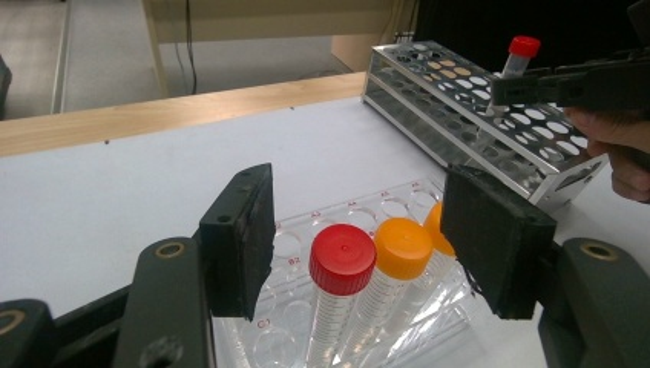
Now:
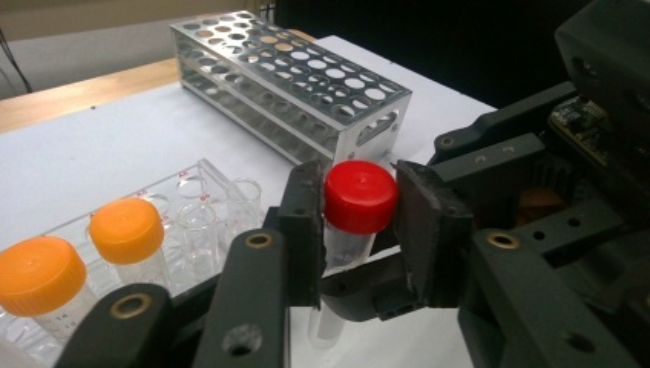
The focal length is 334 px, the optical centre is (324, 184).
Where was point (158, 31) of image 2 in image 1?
[297, 45]
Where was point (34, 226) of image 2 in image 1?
hidden
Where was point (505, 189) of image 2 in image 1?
out of view
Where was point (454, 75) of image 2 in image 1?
hidden
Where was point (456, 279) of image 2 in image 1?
on the gripper
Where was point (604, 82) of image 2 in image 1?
out of view
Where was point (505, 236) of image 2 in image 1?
on the gripper
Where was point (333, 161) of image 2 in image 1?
[527, 200]
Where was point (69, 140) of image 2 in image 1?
[277, 133]
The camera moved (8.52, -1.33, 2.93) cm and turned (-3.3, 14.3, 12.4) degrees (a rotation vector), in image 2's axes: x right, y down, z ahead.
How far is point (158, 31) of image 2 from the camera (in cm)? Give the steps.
In image 1: (297, 45)
Lens distortion: small
With the camera's turn undone = (297, 45) rotated by (3.3, -14.3, -12.4) degrees = (173, 31)
Disparity in x = 173 - 158 = 15 px
Pixels from centre = 173 - 324 = -151 px
Depth = (focal length · move right - pixels from centre · move ahead) / disparity = (334 · 8.52 - (-151) · 2.93) / 15 = (2845.68 - (-442.43)) / 15 = 3288.11 / 15 = 219.2 cm
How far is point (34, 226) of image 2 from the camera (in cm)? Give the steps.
In image 1: hidden, so can't triangulate
Estimated depth ≈ 23.9 cm
